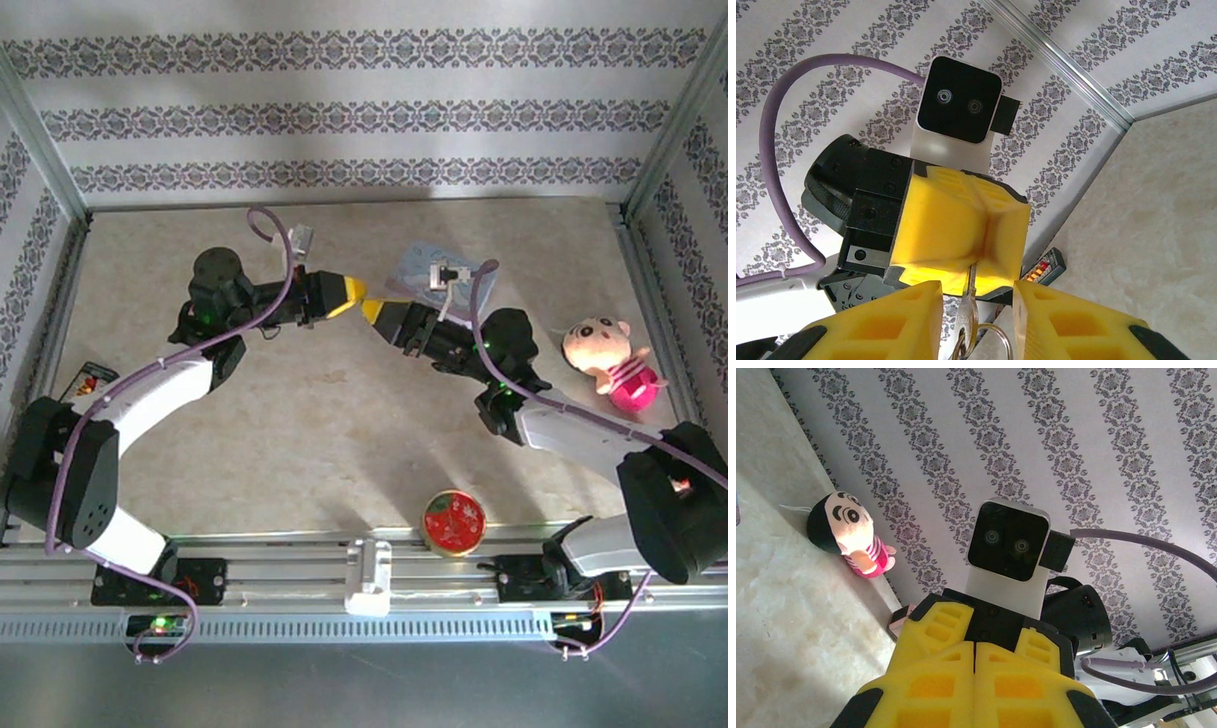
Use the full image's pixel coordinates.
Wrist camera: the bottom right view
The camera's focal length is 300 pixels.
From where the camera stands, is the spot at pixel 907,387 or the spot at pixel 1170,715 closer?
The spot at pixel 1170,715.
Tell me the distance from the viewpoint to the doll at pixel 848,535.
18.4 in.
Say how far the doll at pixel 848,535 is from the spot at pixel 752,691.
9.3 in.
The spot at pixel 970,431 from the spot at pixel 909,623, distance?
23.4 in.
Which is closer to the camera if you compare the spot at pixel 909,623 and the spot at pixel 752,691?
The spot at pixel 909,623.
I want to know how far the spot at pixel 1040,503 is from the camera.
26.7 in.
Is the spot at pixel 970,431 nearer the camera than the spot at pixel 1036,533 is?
No.
